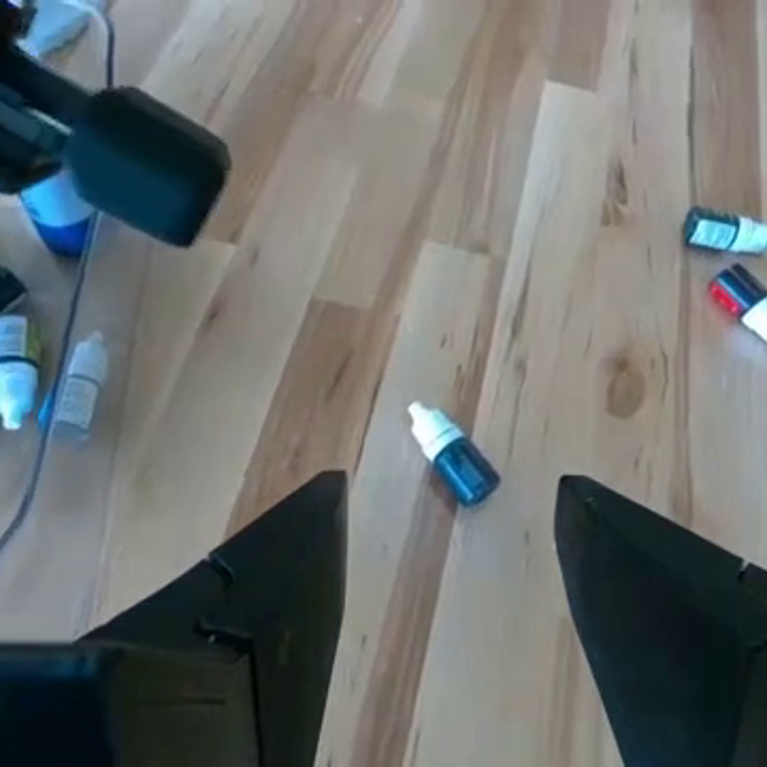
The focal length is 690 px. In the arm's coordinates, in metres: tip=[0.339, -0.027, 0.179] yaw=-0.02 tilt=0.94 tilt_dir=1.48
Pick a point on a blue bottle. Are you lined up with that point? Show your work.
Blue bottle: at (58, 209)
Going straight down, the gripper lands at: (383, 703)
Error right in the picture ≈ -0.148 m
Error up in the picture ≈ 0.185 m
Picture right, in the arm's axes = (cos(yaw), sin(yaw)) = (cos(-0.02), sin(-0.02)) = (1.000, -0.020)
Picture up, in the arm's axes = (-sin(yaw), cos(yaw)) = (0.020, 1.000)
Move = error right * picture right + error up * picture up = -0.148 * (1.000, -0.020) + 0.185 * (0.020, 1.000) = (-0.144, 0.188) m
Target = tip + move = (0.339, -0.027) + (-0.144, 0.188) = (0.195, 0.161) m
Length of the move = sqrt((-0.144)^2 + 0.188^2) = 0.237 m
Lined up (within 0.02 m)? 0.237 >= 0.02, so no
